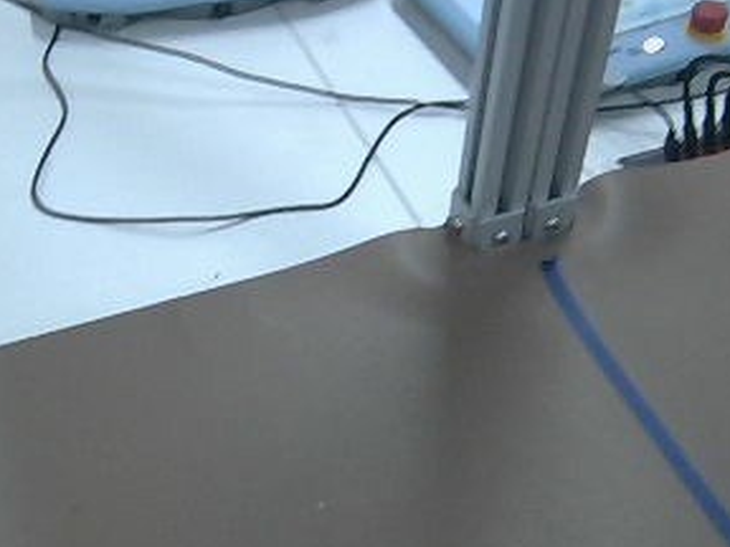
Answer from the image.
Input: How much farther from the viewer is the spot at pixel 105,125 than the spot at pixel 584,89?
A: 7.7 inches
B: 11.8 inches
Output: B
Input: What's the length of the vector from the spot at pixel 584,89 to the spot at pixel 340,310?
A: 2.4 inches
B: 4.0 inches
C: 11.1 inches
D: 6.7 inches
Output: D
Input: Ranking the spot at pixel 44,29 and the spot at pixel 472,477 by distance from the camera, which comes out farther?
A: the spot at pixel 44,29
B: the spot at pixel 472,477
Output: A
Input: For the log: distance between the spot at pixel 44,29 and the spot at pixel 105,125?
A: 5.8 inches
B: 12.1 inches
Output: A
Input: Between the spot at pixel 338,353 and the spot at pixel 442,414, how far is it?
A: 1.2 inches
B: 2.6 inches
Output: B
